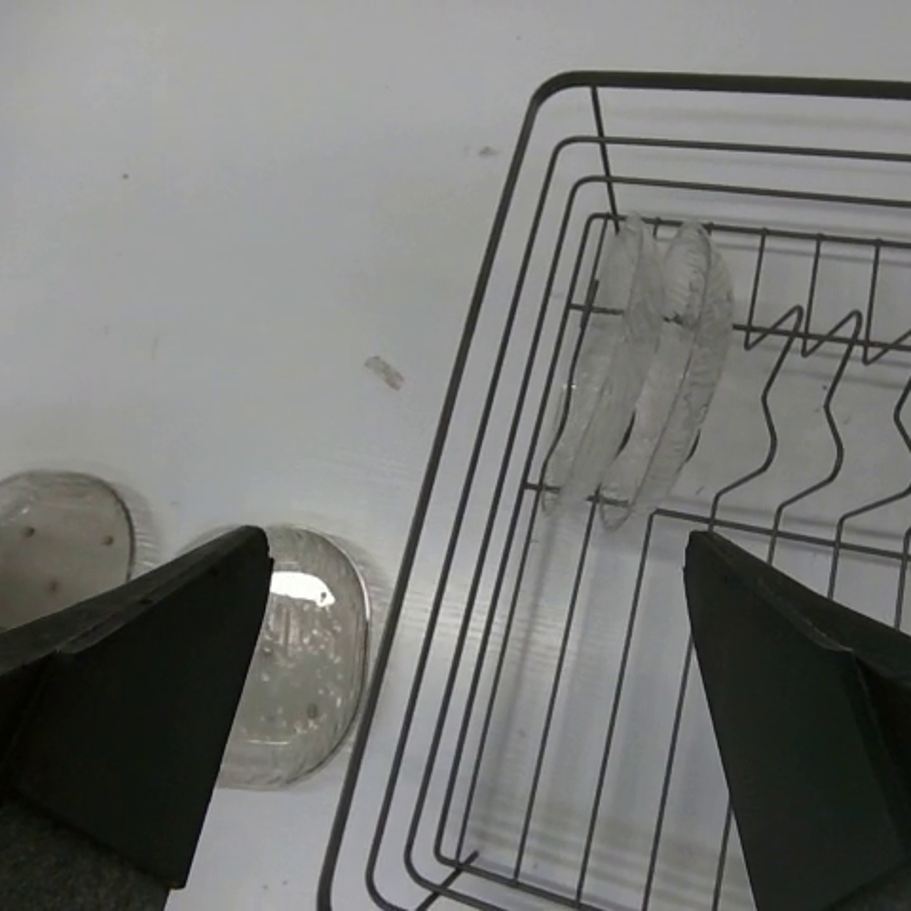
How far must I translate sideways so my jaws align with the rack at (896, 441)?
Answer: right: 211 millimetres
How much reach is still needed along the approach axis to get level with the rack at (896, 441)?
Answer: 173 millimetres
